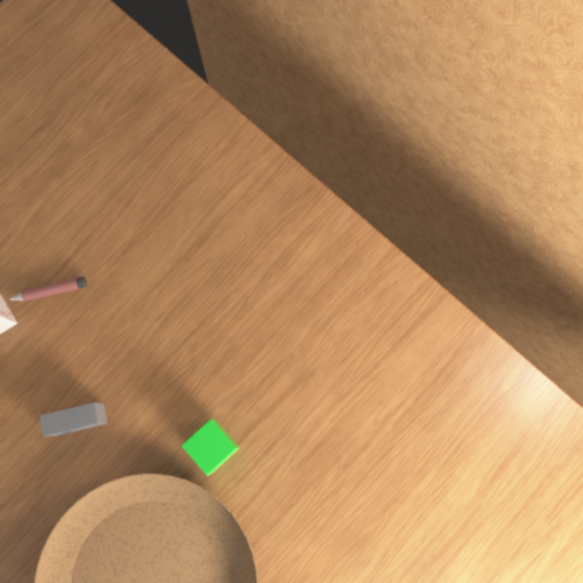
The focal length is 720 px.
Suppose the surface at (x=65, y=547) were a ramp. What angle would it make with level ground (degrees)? 29
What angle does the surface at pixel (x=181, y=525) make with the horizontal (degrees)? 0
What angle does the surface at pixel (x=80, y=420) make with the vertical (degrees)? 89
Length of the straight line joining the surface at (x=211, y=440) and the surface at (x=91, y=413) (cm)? 13.7
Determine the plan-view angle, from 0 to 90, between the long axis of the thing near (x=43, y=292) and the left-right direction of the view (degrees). 14
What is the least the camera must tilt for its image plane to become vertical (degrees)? 79
